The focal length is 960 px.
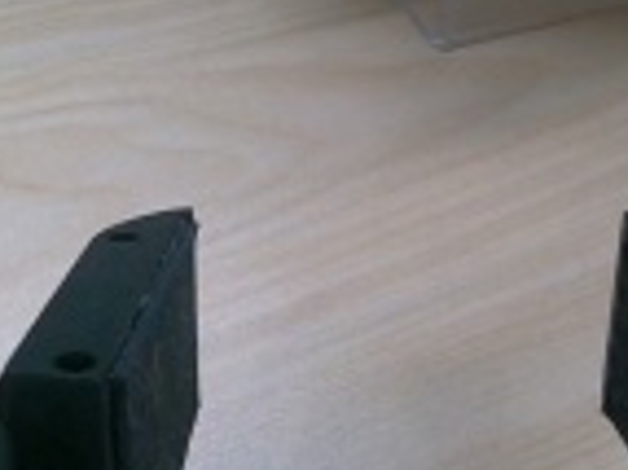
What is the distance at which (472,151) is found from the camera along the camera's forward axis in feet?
0.643

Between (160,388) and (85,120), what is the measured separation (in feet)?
0.368

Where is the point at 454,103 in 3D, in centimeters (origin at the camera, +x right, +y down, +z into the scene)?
(3.0, -2.8, 20.4)

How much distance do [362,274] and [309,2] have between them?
7.6 cm

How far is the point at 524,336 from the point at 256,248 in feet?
0.168

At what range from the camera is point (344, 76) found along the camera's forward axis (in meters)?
0.206

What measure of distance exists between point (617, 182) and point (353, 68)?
0.061m

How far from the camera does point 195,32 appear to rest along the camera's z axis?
8.30 inches

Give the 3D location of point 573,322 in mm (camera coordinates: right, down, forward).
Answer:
(47, 16, 172)

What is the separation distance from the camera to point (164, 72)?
0.203m

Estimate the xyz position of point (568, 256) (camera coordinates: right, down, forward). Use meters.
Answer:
(0.049, 0.004, 0.182)

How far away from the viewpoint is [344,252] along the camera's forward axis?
0.583 feet

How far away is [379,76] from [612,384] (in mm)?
104

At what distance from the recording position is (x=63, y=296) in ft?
0.296

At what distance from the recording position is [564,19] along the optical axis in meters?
0.221

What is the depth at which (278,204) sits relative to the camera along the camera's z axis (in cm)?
18.3

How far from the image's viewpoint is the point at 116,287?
91 mm

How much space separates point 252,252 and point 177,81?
0.046 meters
